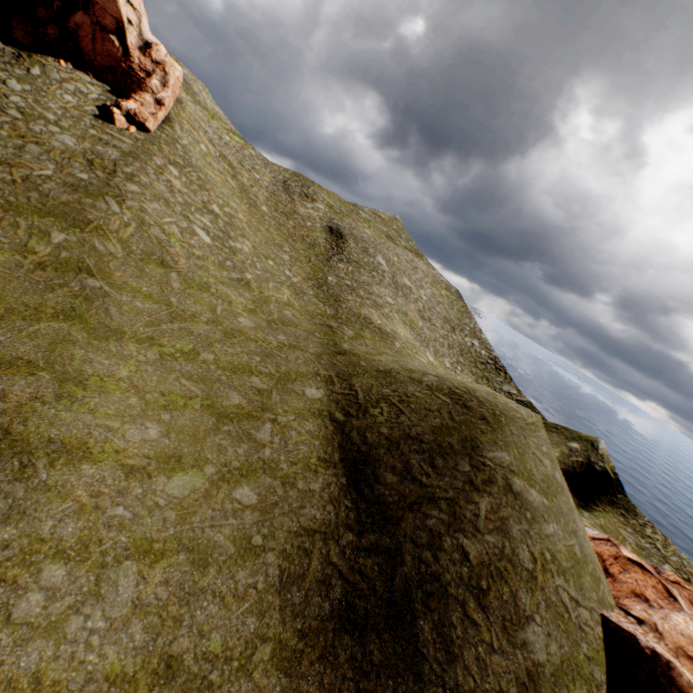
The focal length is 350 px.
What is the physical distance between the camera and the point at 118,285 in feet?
59.0

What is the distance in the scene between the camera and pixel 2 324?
45.7 ft

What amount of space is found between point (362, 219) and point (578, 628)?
2302 inches

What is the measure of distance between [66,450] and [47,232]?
39.6ft

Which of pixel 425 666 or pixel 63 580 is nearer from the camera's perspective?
pixel 63 580

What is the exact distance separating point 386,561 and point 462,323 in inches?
1649

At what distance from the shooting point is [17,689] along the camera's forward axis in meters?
8.66

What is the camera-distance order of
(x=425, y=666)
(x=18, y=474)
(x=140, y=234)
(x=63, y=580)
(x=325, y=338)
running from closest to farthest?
(x=63, y=580) → (x=18, y=474) → (x=425, y=666) → (x=140, y=234) → (x=325, y=338)

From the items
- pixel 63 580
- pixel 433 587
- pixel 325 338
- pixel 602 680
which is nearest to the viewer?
pixel 63 580

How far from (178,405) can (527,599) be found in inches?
666

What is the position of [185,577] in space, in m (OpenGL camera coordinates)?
(-5.48, -7.88, -11.81)

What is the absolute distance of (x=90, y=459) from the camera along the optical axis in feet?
40.5

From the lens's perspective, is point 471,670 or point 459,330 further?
point 459,330

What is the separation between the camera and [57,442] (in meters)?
12.1

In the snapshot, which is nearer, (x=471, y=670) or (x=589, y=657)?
(x=471, y=670)

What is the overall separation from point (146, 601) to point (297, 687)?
5.54m

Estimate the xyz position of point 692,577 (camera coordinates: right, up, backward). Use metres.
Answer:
(26.32, -17.59, -26.36)

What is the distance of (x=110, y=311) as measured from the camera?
16.9 metres

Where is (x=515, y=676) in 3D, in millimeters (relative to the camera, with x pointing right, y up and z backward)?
(6159, -11984, -12594)

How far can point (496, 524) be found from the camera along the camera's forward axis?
1514 cm

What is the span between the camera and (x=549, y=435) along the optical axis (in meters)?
36.5

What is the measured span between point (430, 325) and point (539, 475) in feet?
91.1

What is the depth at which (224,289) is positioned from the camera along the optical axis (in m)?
23.7
